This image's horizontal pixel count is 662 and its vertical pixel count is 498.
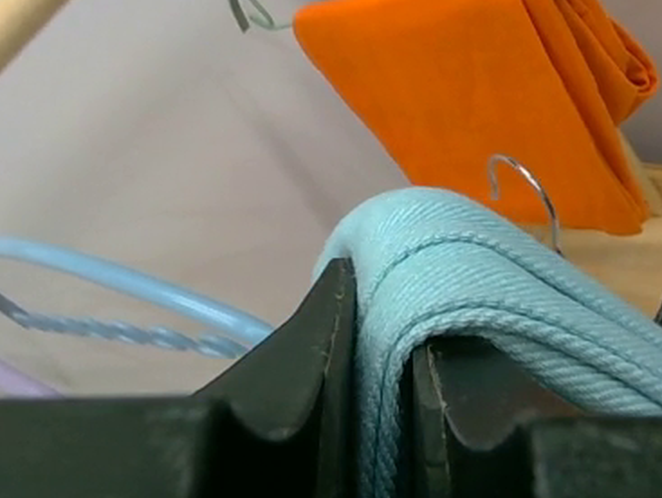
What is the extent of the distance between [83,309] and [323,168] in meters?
0.31

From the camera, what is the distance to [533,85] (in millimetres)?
492

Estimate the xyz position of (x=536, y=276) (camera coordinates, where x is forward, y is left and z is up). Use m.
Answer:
(0.109, -0.032, -0.004)

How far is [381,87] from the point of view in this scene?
0.59 meters

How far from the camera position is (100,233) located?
27.53 inches

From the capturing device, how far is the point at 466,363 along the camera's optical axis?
3.53 inches

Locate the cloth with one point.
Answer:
[513,276]

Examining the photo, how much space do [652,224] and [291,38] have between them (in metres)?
0.45

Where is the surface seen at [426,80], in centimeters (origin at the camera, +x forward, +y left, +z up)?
(55.2, -7.7, 13.5)

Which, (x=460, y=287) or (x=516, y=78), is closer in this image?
(x=460, y=287)

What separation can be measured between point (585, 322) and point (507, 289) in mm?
13

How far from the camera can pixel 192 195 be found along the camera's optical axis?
0.75 metres

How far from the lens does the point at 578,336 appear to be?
10.0 centimetres

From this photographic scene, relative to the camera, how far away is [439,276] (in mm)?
105

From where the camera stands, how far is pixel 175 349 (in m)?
0.75

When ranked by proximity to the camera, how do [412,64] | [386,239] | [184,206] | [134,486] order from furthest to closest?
[184,206], [412,64], [386,239], [134,486]

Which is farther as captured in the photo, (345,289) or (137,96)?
(137,96)

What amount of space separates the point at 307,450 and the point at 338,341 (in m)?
0.04
